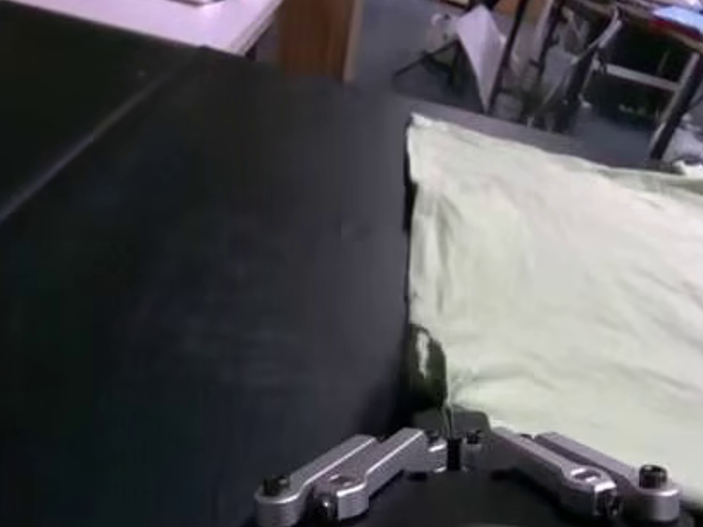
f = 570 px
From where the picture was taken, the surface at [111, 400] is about two hundred forty-eight millimetres away.
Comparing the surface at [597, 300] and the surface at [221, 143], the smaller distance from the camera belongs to the surface at [597, 300].
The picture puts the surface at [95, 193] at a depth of three hundred seventy-four millimetres.
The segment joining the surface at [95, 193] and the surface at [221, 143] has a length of one hundred seventeen millimetres.
